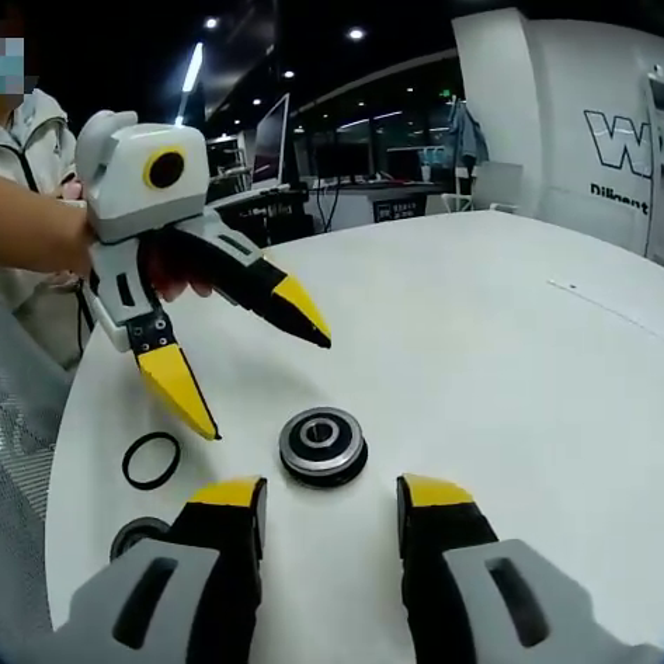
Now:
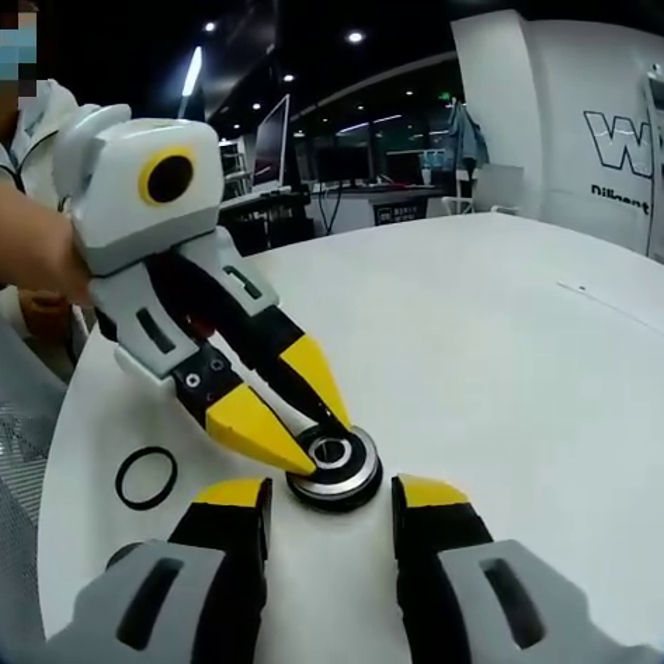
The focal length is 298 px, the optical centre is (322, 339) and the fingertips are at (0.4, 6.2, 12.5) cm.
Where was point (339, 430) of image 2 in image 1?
[328, 414]
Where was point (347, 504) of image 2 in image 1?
[333, 481]
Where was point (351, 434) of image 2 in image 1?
[339, 418]
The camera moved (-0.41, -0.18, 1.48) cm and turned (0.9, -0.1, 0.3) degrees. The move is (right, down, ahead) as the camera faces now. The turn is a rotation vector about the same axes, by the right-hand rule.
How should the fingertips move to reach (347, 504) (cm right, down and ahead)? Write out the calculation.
In image 1: (333, 481)
Lens distortion: too large to triangulate
Depth by eye ≈ 11.3 cm
Right of the camera ≈ 1.1 cm
Down from the camera ≈ 7.1 cm
Offset = (right, down, depth) - fingertips = (1.1, 7.1, 11.3) - (0.4, 6.2, 12.5) = (0.7, 0.9, -1.2) cm
Between the fingers? yes
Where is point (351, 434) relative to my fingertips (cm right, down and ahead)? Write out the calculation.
In image 1: (339, 418)
Lens distortion: too large to triangulate
Depth by eye ≈ 13.1 cm
Right of the camera ≈ 1.3 cm
Down from the camera ≈ 4.4 cm
Offset = (right, down, depth) - fingertips = (1.3, 4.4, 13.1) - (0.4, 6.2, 12.5) = (0.9, -1.8, 0.6) cm
Between the fingers? no
